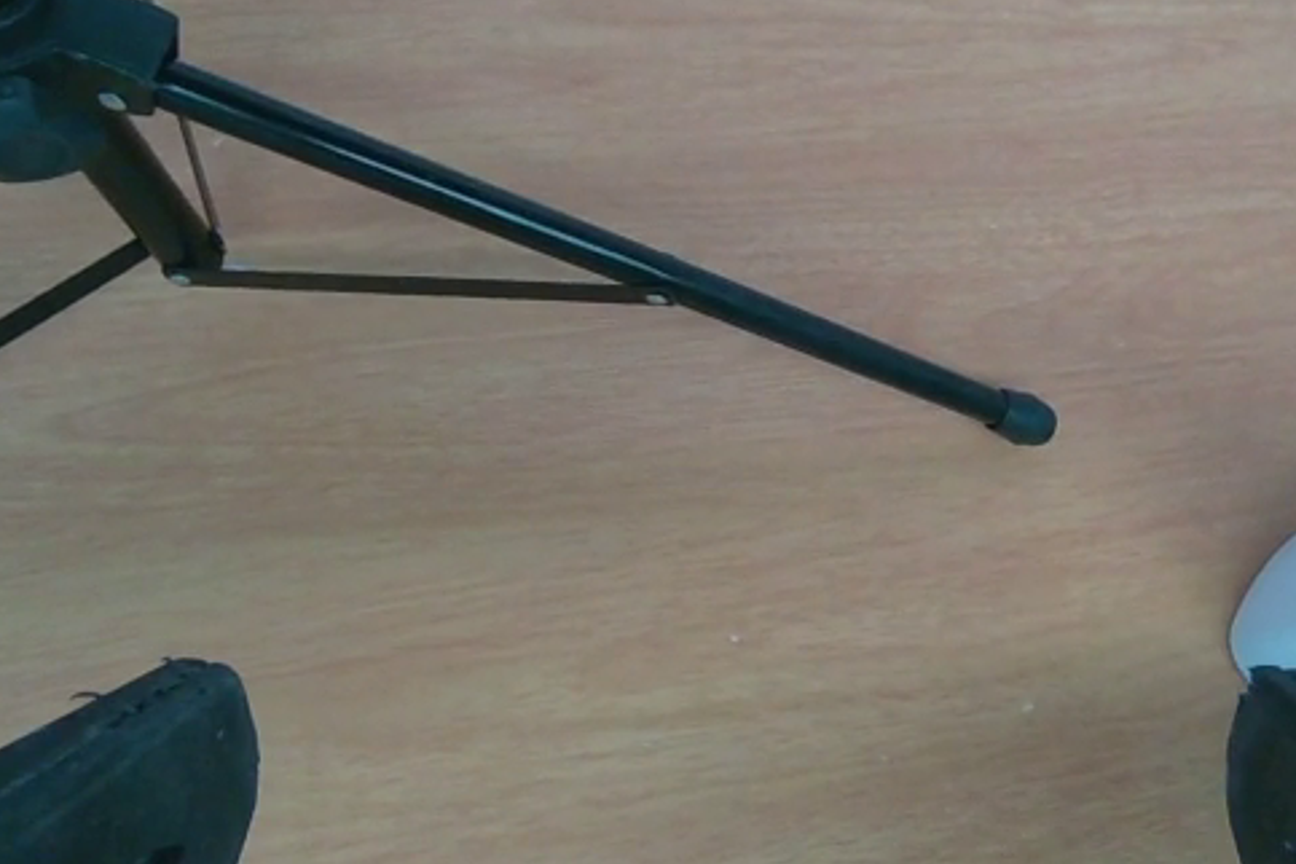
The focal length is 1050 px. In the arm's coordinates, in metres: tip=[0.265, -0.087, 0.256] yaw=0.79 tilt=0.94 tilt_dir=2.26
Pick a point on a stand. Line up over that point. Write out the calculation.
Stand: pixel (20, 65)
Going straight down, the gripper lands at: (631, 845)
Offset right in the picture ≈ -0.152 m
Offset up in the picture ≈ 0.148 m
Picture right, in the arm's axes = (cos(yaw), sin(yaw)) = (cos(0.79), sin(0.79)) = (0.704, 0.710)
Picture up, in the arm's axes = (-sin(yaw), cos(yaw)) = (-0.710, 0.704)
Move = offset right · picture right + offset up · picture up = -0.152 · (0.704, 0.710) + 0.148 · (-0.710, 0.704) = (-0.212, -0.004) m
New position = tip + move = (0.265, -0.087) + (-0.212, -0.004) = (0.053, -0.091) m
Distance to move = √((-0.212)² + (-0.004)²) = 0.212 m
Lined up before moving (within 0.02 m)? 0.212 ≥ 0.02, so no
